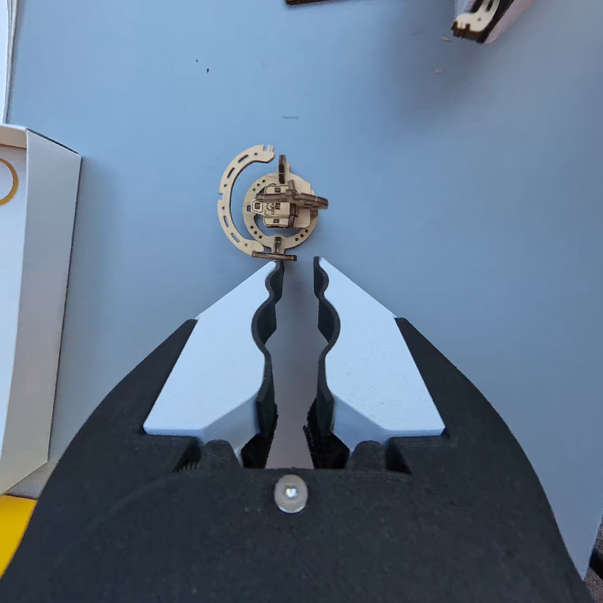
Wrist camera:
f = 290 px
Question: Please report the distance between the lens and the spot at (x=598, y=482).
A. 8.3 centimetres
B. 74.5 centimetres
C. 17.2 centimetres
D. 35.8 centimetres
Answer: C

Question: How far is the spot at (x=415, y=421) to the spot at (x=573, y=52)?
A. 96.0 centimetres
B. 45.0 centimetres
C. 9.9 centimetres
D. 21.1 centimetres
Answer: D

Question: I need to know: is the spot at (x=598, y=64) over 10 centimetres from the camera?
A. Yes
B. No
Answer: A

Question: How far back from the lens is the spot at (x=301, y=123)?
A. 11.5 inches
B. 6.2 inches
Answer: B

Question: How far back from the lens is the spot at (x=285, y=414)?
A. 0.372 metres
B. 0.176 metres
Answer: B

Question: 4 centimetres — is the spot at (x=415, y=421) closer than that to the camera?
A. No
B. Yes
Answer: A

